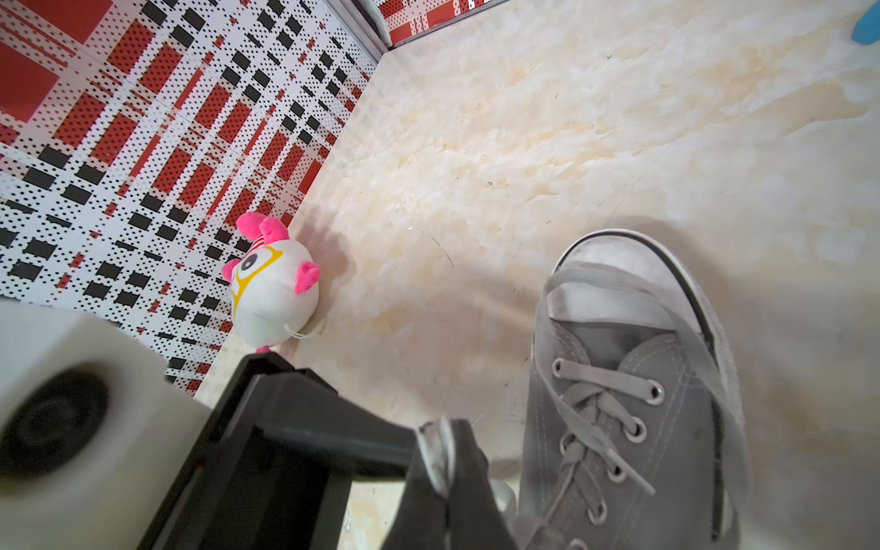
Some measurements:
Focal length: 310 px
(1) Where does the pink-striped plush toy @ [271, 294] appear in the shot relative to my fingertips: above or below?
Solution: In the shot, the pink-striped plush toy @ [271, 294] is above the fingertips.
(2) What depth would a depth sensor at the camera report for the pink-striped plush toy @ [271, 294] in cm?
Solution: Close to 33.5 cm.
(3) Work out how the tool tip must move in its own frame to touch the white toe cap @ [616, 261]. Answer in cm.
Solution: Should be 8.7 cm right, 2.2 cm up and 8.0 cm forward.
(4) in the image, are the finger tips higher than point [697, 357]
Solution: No.
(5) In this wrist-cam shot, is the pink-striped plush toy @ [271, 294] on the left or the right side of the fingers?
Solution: Should be left.
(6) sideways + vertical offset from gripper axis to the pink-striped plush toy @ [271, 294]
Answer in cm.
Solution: To center the pink-striped plush toy @ [271, 294] on the tool axis, the gripper moves 18.9 cm left and 8.4 cm down.
